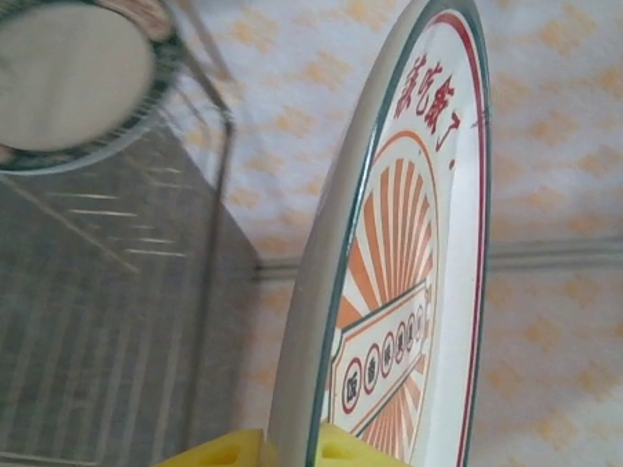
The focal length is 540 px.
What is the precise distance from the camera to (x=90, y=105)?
1.121ft

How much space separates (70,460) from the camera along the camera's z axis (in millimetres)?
479

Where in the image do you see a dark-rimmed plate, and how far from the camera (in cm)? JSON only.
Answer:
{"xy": [51, 75], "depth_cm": 35.7}

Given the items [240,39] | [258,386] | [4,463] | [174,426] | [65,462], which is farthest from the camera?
[258,386]

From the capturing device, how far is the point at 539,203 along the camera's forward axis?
2.609 ft

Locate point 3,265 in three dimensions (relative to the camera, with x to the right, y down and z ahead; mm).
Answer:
(-251, 26, 425)

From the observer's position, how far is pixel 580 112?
64.3cm

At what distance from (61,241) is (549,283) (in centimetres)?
72.2

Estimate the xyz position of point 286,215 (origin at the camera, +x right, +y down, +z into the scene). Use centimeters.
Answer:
(-4.2, -2.8, 87.6)

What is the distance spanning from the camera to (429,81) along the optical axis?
13.4 centimetres

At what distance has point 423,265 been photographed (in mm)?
169

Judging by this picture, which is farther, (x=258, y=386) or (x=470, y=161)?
(x=258, y=386)

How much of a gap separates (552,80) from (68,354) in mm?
575

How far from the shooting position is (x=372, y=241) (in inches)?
4.95

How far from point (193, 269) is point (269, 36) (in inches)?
12.72

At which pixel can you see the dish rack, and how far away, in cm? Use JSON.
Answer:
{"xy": [51, 336], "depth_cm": 46.9}

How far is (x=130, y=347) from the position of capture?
0.584 metres

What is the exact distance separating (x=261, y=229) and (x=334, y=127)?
280 mm

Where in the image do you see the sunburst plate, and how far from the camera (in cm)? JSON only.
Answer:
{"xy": [404, 267], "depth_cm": 15.1}
